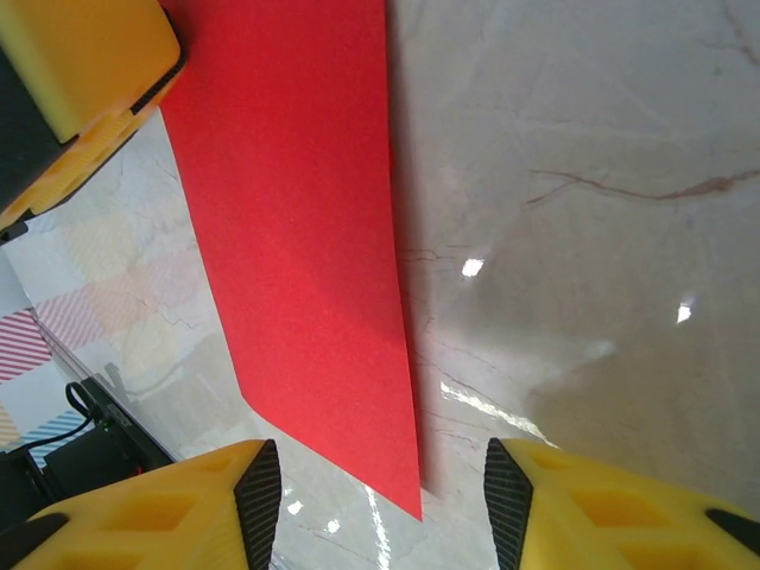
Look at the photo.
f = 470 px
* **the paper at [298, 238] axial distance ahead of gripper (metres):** 0.045
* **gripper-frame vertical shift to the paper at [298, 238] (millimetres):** 31 up
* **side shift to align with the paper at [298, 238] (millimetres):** 21 left
